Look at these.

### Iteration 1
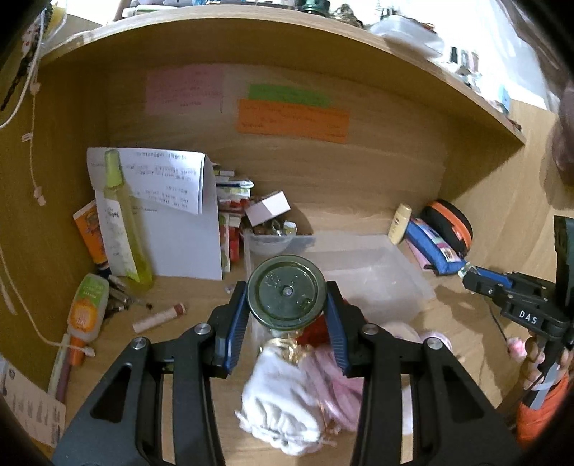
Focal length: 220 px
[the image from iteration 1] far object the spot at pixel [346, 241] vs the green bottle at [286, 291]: The spot at pixel [346, 241].
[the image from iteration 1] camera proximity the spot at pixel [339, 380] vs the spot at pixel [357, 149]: The spot at pixel [339, 380].

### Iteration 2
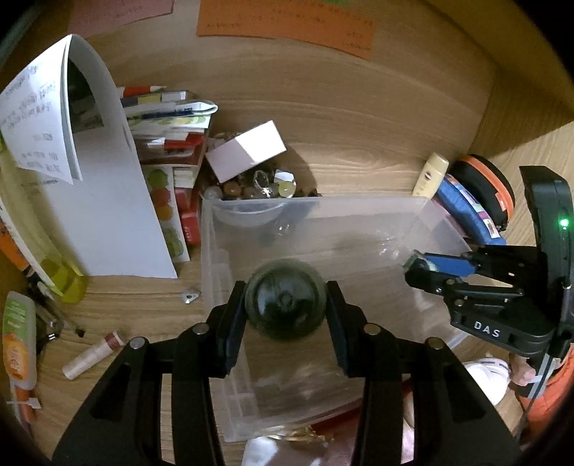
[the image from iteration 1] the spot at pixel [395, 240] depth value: 0.500 m.

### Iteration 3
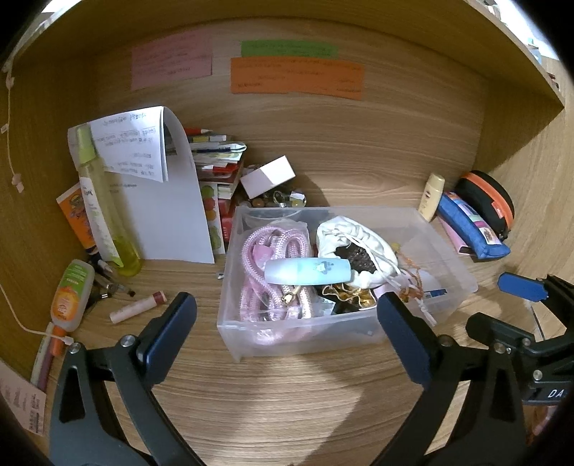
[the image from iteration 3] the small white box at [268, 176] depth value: 0.298 m.
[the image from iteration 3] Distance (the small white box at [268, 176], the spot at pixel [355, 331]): 0.223 m.
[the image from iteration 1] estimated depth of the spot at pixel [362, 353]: 0.065 m.
